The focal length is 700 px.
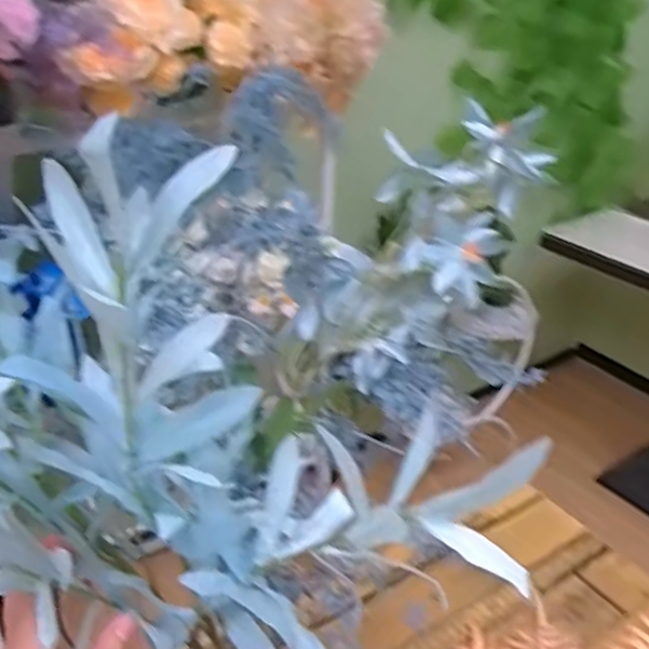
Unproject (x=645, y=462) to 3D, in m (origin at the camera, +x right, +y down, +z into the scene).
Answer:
(0.881, 0.382, 2.038)

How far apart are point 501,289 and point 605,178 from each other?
0.506 m

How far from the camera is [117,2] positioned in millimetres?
808

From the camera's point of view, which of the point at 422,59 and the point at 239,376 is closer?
the point at 239,376

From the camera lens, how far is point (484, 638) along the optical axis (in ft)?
2.760

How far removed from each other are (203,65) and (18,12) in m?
0.313

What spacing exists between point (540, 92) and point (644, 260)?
497 mm

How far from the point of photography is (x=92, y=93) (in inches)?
33.88

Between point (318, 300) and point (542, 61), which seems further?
point (542, 61)

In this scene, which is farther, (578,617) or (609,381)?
(609,381)

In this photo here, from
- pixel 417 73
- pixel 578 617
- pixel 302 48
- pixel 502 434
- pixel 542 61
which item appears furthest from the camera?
pixel 502 434

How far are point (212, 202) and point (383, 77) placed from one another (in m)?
1.051

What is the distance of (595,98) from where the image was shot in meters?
1.876

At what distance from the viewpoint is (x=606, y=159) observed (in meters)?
2.040

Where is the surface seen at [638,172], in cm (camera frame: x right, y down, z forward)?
(86.9, -42.6, 203.2)

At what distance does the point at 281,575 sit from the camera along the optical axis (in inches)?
17.99

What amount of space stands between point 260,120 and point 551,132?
159.8cm

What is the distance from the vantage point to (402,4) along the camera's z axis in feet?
4.855

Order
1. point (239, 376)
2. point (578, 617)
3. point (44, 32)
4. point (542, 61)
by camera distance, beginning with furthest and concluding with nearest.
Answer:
point (542, 61) > point (578, 617) > point (44, 32) > point (239, 376)

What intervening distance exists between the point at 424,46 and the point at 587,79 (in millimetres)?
583

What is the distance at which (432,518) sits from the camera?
12.17 inches

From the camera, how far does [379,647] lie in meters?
0.863

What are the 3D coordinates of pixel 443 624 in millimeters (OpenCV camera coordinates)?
(145, 373, 893)
